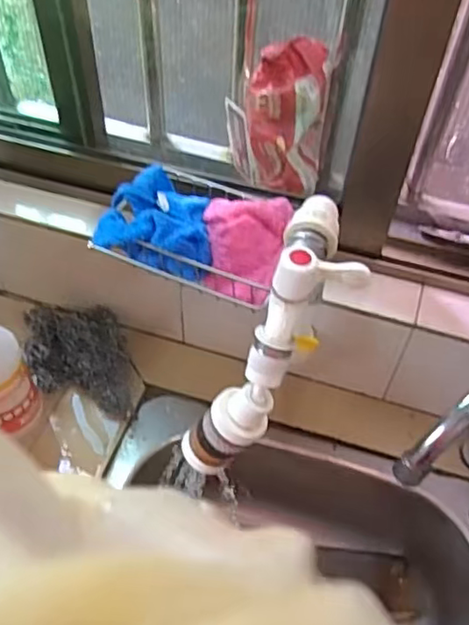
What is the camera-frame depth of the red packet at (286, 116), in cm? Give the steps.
Edge pixels: (293, 37), (274, 190)
True size parallel to the image plane ≈ 15.5 cm
Size in pixels = √((293 - 274)² + (190 - 37)²) = 154 px
Focal length ≈ 610 px
Depth = focal length · true size / size in pixels = 610 · 15.5 / 154 = 61.4 cm
